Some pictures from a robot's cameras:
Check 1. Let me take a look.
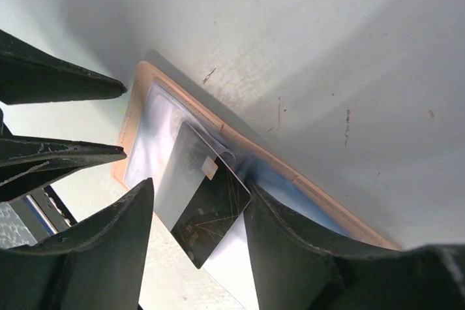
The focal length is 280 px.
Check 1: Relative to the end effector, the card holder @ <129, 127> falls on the left.
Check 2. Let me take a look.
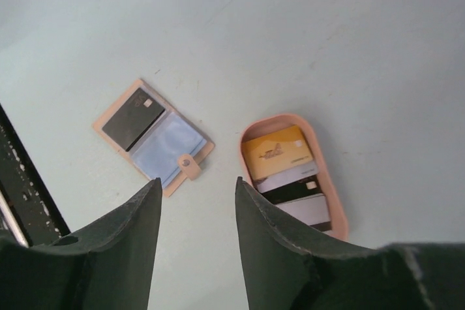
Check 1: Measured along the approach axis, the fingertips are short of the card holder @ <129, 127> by 2.0 inches.
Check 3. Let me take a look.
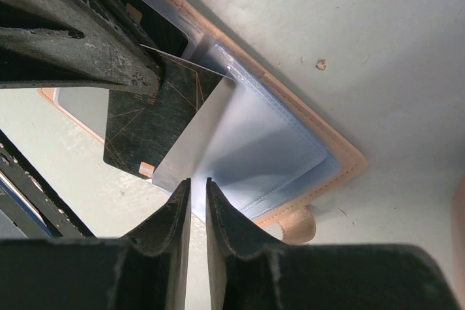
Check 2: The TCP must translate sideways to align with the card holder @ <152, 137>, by 2.7 inches to the left.
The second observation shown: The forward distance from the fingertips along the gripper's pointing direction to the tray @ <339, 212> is 3.3 inches.
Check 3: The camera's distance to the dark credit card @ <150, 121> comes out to 5.5 inches.
